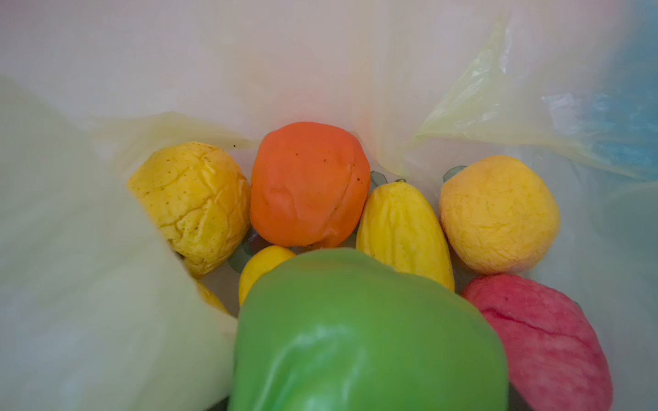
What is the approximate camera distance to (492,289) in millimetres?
139

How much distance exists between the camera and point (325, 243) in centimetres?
16.1

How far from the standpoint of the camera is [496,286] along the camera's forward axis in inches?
5.51

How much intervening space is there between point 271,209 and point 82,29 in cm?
30.4

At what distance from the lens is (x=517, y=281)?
139 mm

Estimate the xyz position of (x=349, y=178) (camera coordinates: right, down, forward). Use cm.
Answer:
(1.2, -1.4, 16.2)

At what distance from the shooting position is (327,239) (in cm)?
16.1

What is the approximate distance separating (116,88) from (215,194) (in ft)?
0.620

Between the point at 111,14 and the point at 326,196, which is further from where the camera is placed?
the point at 111,14

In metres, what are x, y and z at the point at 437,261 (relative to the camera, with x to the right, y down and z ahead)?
(0.055, 0.026, 0.154)

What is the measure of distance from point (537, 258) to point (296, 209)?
0.123 metres

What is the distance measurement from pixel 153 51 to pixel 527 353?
0.353 metres

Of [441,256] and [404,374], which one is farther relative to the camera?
[441,256]

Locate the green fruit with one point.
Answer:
[365,355]

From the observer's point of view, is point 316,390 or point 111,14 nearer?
point 316,390

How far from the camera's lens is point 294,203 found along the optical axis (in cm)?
15.5

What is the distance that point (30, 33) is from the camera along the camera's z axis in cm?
30.8

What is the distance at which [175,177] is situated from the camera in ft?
0.550
